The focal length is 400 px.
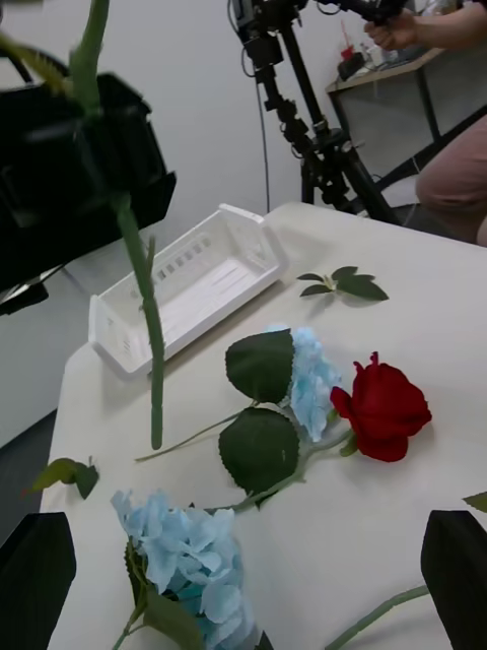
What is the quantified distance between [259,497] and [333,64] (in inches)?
102.04

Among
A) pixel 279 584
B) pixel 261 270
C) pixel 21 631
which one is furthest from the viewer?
pixel 261 270

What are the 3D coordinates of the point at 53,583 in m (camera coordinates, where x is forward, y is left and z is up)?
(0.094, 0.044, -0.062)

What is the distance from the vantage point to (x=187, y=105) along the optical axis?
2.18 metres

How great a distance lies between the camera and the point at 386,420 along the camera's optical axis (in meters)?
0.35

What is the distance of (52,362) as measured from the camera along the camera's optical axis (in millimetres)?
2453

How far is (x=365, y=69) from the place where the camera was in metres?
2.08

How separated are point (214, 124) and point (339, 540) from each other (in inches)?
92.30

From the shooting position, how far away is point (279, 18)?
2.871 ft

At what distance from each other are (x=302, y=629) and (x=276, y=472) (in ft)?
0.47

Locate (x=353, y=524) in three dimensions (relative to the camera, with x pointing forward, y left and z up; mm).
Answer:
(340, -99, -170)

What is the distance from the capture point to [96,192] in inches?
6.58

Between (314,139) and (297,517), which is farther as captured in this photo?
(314,139)

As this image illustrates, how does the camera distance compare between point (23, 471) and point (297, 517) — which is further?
point (23, 471)

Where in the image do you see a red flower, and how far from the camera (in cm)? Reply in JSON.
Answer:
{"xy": [384, 408], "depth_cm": 35.2}

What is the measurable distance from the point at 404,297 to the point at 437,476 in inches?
10.24

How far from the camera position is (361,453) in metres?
0.36

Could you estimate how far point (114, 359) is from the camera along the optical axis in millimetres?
677
